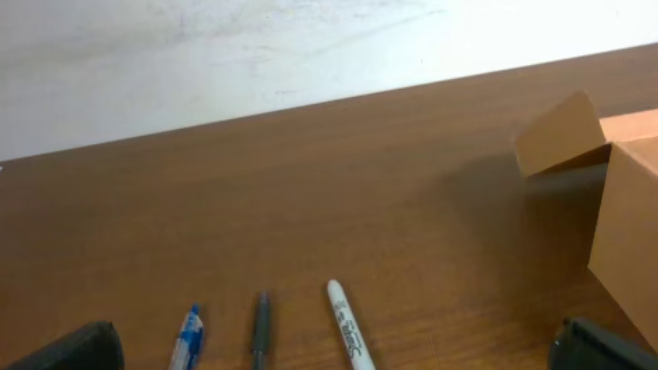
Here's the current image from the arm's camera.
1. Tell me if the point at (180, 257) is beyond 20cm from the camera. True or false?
True
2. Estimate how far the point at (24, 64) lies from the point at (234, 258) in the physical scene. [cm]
41.4cm
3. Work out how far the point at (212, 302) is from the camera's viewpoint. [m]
0.344m
